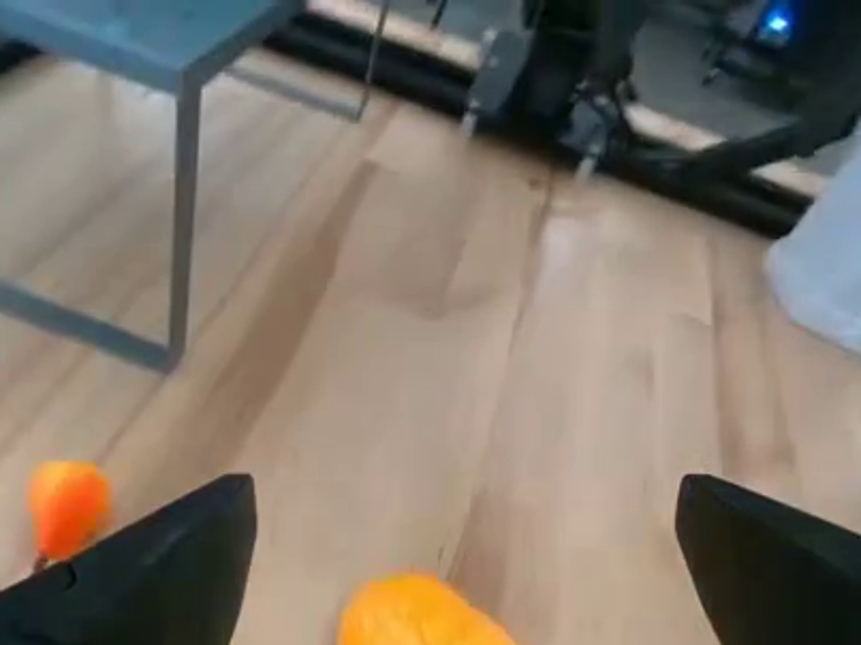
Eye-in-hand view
jaw tip to the orange fruit at (69,483) distance: 20.2 cm
